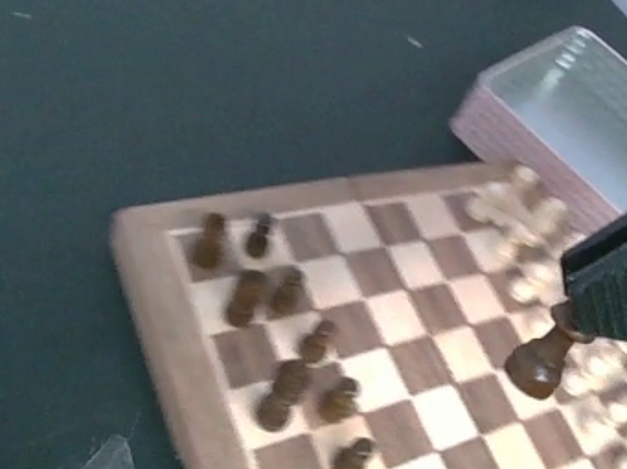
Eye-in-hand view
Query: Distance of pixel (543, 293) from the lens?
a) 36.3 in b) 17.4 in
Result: b
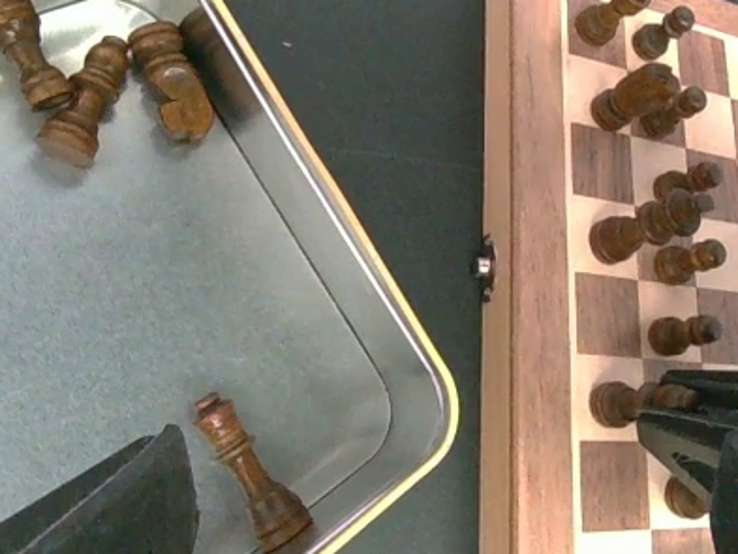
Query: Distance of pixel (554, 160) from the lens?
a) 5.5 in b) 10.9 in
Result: b
